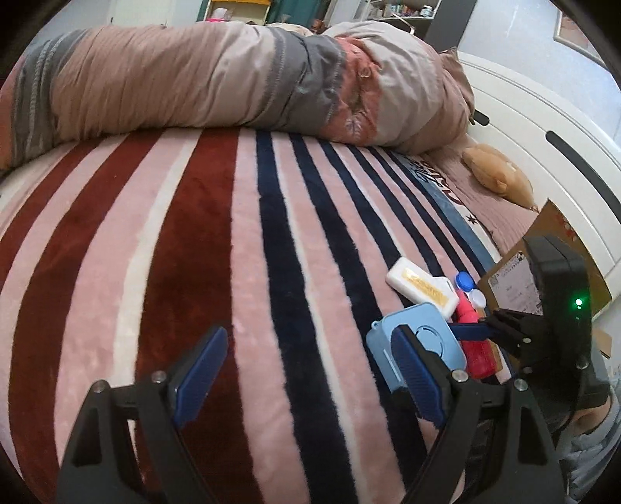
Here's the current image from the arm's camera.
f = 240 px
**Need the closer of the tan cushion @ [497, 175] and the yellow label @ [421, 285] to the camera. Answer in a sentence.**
The yellow label is nearer.

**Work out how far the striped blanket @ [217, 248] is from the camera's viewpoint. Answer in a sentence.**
The striped blanket @ [217, 248] sits about 210 mm away.

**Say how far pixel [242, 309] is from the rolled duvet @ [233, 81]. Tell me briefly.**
About 370 mm, straight-line.

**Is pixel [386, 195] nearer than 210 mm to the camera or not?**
no

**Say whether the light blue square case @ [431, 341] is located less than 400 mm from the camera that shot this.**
yes

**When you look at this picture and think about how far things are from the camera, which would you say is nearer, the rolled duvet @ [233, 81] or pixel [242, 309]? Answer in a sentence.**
Pixel [242, 309] is in front.

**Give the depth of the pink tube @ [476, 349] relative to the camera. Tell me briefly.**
Roughly 191 mm from the viewpoint.

